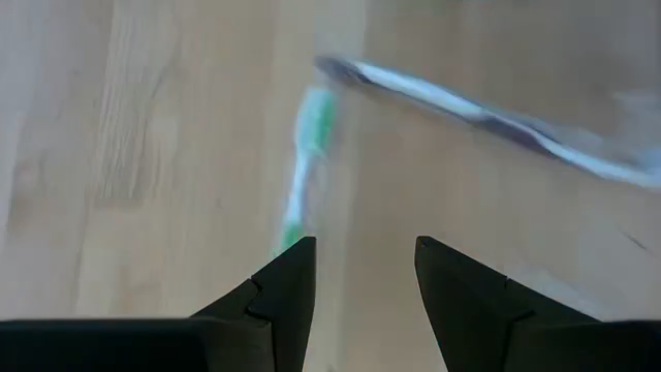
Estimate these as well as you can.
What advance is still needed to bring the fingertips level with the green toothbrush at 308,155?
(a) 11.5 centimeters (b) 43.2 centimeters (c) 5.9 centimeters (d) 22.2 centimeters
(c) 5.9 centimeters
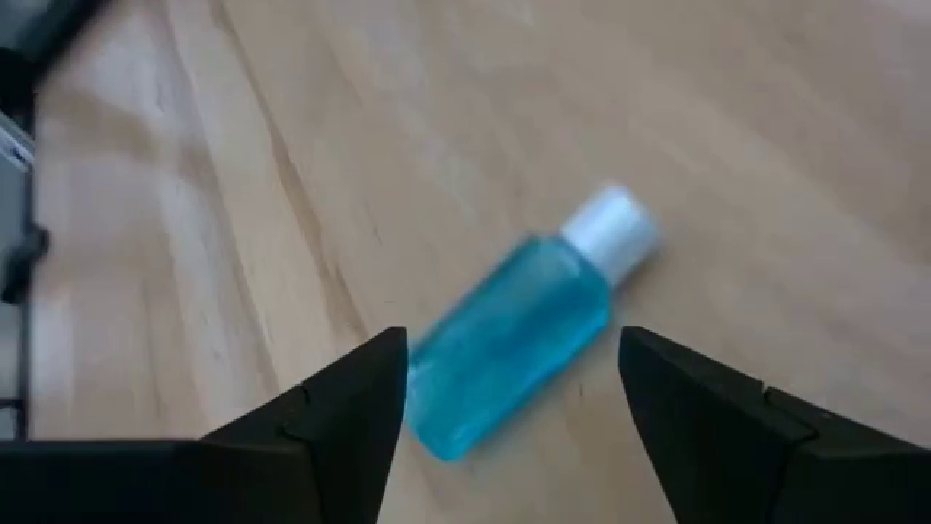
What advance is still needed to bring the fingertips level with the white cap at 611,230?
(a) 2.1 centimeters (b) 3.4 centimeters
(b) 3.4 centimeters
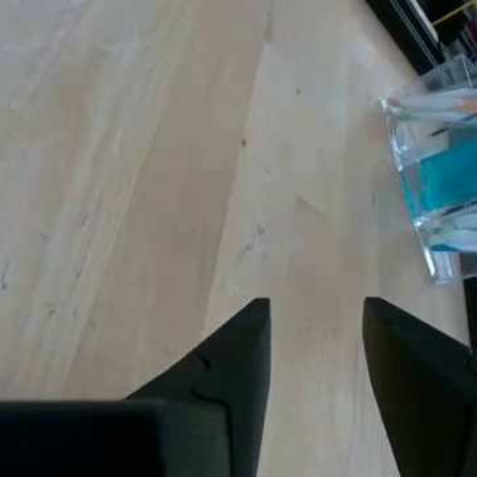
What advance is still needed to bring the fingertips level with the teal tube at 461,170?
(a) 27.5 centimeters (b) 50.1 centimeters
(a) 27.5 centimeters
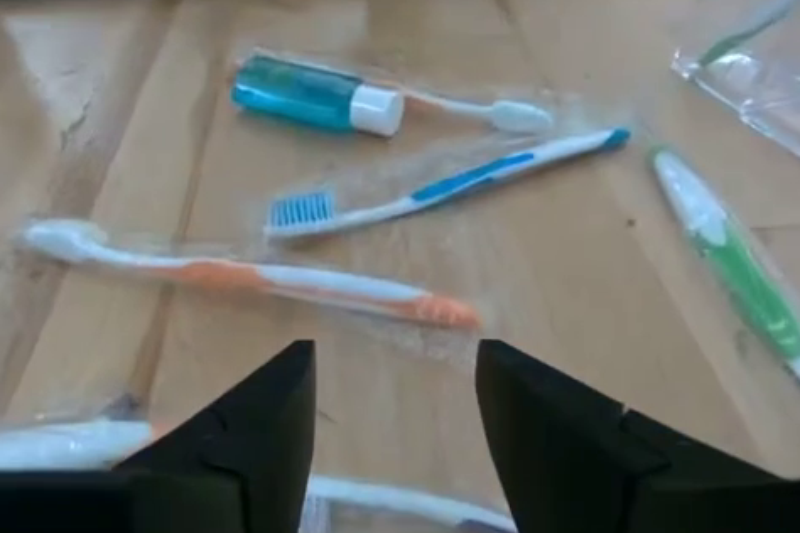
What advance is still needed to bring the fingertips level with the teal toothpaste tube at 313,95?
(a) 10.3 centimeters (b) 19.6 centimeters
(b) 19.6 centimeters
